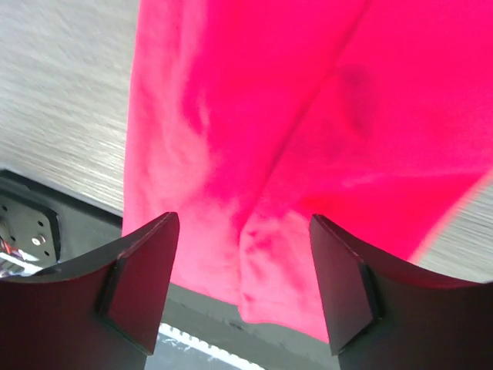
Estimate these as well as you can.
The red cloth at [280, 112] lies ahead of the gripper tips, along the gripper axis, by 2.1 inches.
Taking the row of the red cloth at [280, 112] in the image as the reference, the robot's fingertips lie below it.
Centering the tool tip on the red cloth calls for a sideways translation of 0.8 inches right.
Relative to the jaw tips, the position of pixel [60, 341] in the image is lower.
